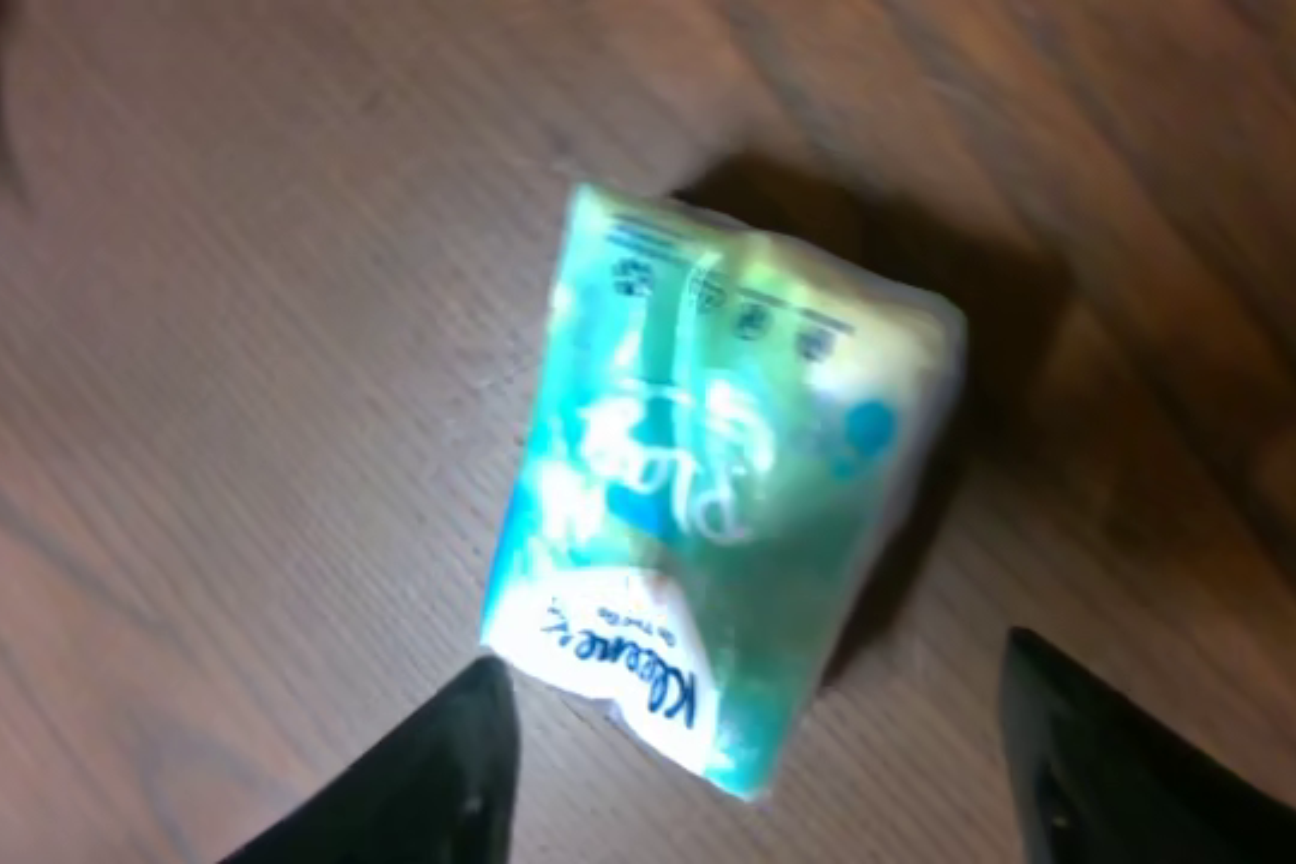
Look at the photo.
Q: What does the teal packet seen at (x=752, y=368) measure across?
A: 4.6 cm or so.
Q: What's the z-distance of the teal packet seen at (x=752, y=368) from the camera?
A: The camera is 8.6 cm from the teal packet seen at (x=752, y=368).
